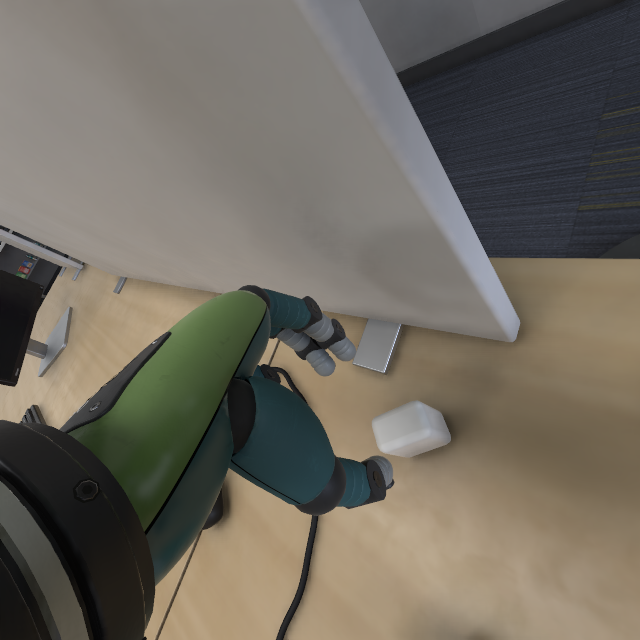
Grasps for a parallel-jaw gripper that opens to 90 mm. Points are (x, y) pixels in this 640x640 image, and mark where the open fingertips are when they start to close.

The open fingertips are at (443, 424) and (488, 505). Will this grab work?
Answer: No

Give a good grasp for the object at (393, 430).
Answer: [[405, 401], [427, 465]]

